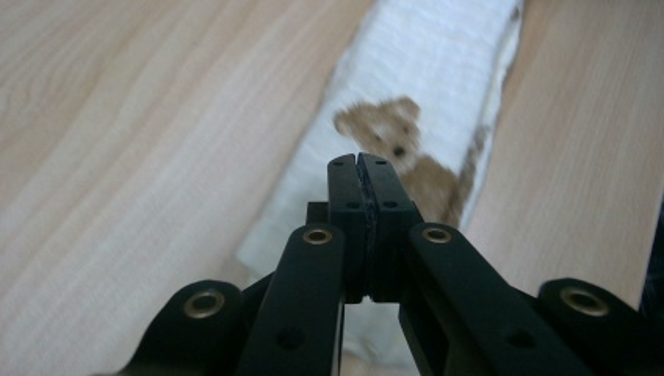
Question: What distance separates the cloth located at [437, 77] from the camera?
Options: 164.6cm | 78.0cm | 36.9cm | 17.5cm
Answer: 17.5cm

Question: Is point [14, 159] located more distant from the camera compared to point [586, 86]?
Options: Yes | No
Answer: No

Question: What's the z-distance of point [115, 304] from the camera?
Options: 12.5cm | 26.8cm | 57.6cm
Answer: 12.5cm

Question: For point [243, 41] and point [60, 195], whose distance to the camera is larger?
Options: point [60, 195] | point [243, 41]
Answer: point [243, 41]

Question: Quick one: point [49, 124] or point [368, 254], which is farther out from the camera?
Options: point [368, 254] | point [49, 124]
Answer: point [49, 124]

